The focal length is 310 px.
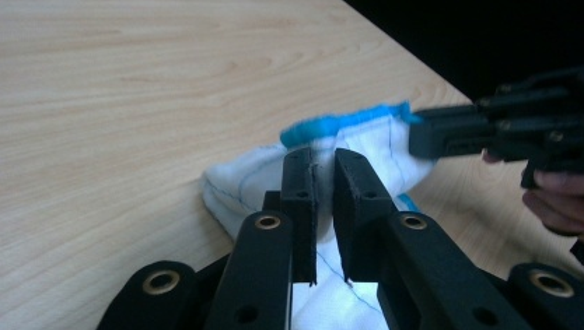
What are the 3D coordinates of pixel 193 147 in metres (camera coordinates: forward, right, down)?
(0.197, -0.063, -0.011)

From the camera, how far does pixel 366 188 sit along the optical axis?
3.06 inches

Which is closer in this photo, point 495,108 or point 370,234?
point 370,234

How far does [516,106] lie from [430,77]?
0.27 meters

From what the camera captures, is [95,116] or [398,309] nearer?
[398,309]

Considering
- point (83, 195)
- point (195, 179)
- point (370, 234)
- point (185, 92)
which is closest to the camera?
point (370, 234)

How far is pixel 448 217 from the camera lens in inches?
9.70

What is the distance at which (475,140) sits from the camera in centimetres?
17.0

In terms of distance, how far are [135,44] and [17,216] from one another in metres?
0.16

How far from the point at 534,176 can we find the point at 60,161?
26.1cm

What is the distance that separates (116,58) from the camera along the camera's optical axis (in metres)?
0.23

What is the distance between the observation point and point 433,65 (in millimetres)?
525

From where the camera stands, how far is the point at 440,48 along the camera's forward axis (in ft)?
1.67

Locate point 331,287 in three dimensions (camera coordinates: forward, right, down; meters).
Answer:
(0.166, 0.021, 0.067)

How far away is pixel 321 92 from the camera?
29.8 centimetres

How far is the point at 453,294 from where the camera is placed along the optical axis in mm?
49

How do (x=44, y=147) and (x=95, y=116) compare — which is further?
(x=95, y=116)

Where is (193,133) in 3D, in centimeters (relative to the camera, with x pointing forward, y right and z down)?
(20.5, -6.6, -2.1)

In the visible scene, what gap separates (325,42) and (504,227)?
0.28 m

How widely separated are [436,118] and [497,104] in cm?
4.2

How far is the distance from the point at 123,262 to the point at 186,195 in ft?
0.15

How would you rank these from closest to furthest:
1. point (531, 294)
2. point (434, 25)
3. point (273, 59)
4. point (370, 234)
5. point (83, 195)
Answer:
point (531, 294) < point (370, 234) < point (83, 195) < point (273, 59) < point (434, 25)

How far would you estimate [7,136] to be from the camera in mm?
158
